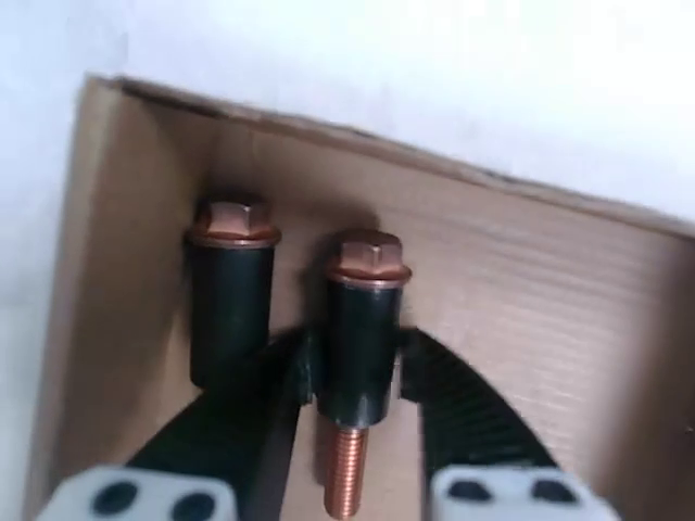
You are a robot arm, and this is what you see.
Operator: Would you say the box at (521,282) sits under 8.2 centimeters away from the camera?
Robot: No
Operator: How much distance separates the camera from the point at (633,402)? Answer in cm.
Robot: 13.1 centimeters
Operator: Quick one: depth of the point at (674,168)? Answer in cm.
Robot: 11.8 centimeters
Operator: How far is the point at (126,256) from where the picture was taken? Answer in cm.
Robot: 9.0 centimeters
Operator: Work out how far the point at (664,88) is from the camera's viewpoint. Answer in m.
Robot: 0.114 meters
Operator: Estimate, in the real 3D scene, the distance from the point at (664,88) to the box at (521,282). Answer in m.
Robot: 0.055 meters
